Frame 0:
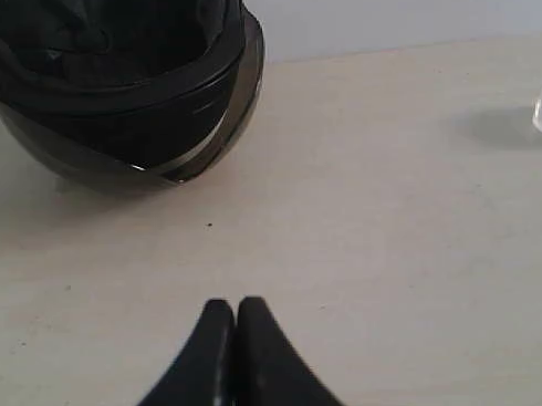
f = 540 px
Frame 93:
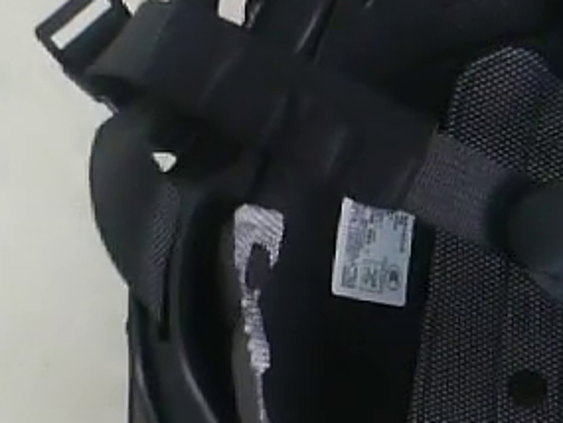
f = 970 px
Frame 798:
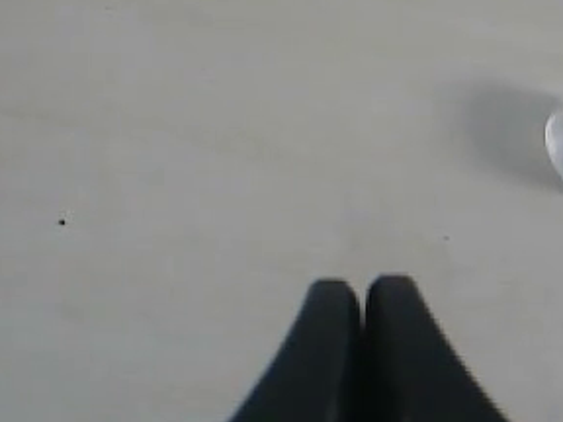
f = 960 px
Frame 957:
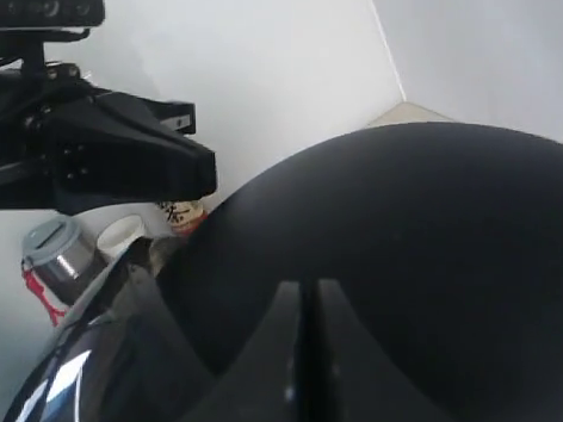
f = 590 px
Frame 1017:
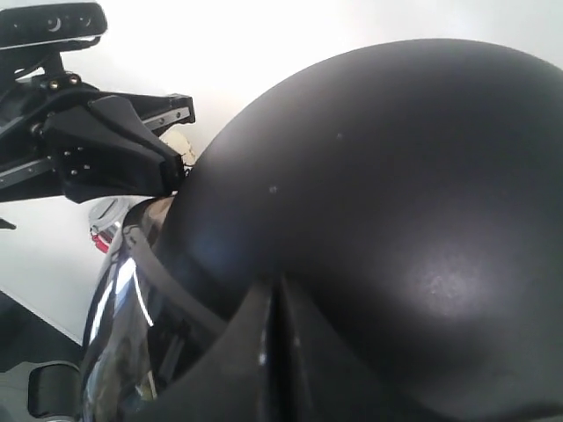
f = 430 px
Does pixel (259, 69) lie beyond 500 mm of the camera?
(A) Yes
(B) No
A

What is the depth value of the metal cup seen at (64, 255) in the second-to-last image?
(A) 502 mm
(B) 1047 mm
B

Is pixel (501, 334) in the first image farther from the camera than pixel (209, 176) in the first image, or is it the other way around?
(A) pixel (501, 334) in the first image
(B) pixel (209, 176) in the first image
B

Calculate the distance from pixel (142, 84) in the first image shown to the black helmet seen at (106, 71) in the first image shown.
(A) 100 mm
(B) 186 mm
B

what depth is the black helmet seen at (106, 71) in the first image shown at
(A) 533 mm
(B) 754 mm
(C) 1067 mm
A

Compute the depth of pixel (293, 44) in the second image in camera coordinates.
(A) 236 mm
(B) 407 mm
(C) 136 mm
A

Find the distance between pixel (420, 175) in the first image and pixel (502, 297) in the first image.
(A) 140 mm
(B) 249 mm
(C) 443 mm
A

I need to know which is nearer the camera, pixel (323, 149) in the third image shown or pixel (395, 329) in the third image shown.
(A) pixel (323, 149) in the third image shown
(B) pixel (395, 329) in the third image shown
B

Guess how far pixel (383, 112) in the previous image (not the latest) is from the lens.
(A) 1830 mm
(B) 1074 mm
B

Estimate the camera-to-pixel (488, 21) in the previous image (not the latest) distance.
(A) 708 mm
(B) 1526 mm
A

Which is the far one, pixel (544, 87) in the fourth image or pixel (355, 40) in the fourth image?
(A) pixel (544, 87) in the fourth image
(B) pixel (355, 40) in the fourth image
B

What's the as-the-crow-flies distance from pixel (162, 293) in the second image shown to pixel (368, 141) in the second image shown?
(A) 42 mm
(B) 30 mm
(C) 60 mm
C

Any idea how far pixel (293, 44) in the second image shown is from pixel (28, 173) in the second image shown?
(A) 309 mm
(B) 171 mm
B

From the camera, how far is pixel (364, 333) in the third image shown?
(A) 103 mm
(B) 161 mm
A

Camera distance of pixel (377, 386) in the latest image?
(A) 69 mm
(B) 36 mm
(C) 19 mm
A

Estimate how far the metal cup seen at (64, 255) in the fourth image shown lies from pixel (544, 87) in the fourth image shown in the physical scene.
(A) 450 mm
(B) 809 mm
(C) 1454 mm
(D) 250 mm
B

